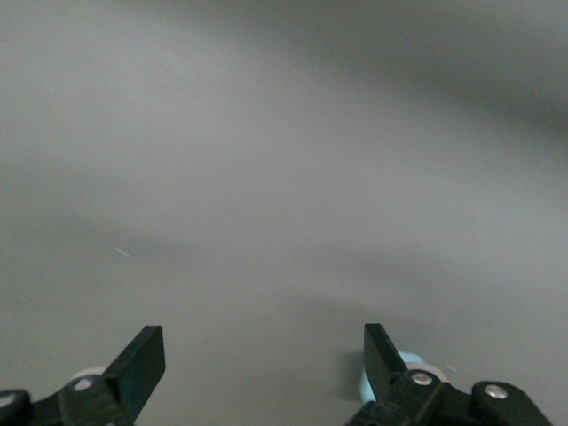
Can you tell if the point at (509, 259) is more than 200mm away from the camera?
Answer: yes
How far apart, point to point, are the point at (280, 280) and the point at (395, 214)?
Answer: 157mm
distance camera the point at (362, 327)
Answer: 422mm
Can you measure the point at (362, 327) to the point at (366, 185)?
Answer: 174mm
